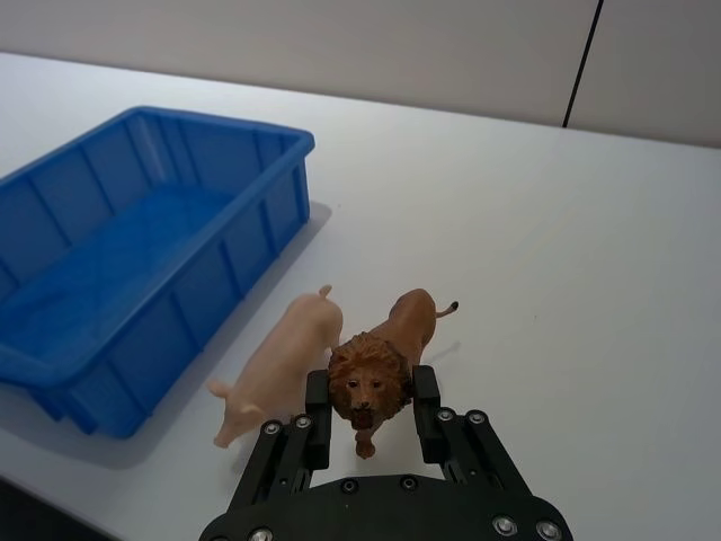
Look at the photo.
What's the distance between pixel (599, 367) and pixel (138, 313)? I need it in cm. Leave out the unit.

25.3

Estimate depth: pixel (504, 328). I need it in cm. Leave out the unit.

28.2

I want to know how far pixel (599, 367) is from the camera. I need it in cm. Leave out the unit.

25.9

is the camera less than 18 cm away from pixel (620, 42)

no

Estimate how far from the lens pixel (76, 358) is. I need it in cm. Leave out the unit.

18.6

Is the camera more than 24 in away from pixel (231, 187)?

no

